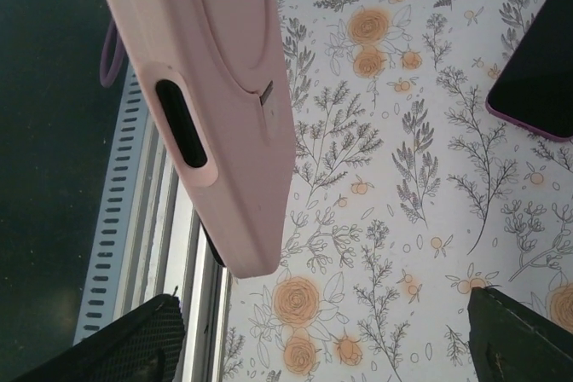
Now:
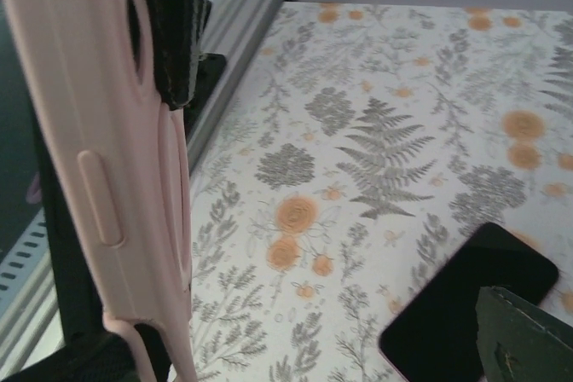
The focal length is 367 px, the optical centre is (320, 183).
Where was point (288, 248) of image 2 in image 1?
[372, 56]
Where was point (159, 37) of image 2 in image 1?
moved
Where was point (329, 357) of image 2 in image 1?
[444, 131]
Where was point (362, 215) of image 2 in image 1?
[436, 5]
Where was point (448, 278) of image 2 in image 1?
[541, 31]
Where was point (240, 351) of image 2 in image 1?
[359, 151]
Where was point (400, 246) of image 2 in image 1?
[483, 21]
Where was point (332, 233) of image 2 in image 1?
[411, 30]
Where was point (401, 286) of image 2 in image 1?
[494, 54]
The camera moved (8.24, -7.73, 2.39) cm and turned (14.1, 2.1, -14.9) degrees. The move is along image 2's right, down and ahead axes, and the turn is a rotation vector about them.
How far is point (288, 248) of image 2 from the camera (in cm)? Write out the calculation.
Match in image 1: (372, 56)
Lens distortion: small
With the camera's turn undone = (372, 56) rotated by (-14.1, -2.1, 14.9) degrees = (374, 165)
Parallax in x = 374 - 288 = 86 px
Pixels from centre = 374 - 320 = 54 px
Depth = (focal length × move right - pixels from centre × move ahead) / parallax = (367 × 8.24 - 54 × 2.39) / 86 = (3024.08 - 129.06) / 86 = 2895.02 / 86 = 33.7 cm
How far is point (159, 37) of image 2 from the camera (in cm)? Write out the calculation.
Match in image 1: it moved, so can't triangulate
Depth ≈ 7.2 cm
